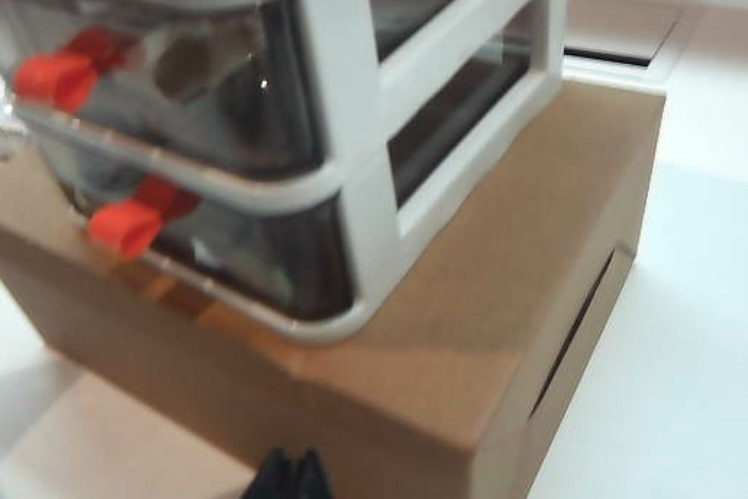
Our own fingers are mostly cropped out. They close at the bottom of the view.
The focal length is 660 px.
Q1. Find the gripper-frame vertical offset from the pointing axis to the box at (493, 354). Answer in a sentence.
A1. The up/down move of the end effector in its own frame that lines it up with the box at (493, 354) is 4.1 centimetres down.

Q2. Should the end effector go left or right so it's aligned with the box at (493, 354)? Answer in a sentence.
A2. To grasp the box at (493, 354), the jaws have to slide right.

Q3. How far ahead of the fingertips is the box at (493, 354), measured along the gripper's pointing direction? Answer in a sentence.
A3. The remaining forward travel before the fingers are even with the box at (493, 354) is 7.0 centimetres.

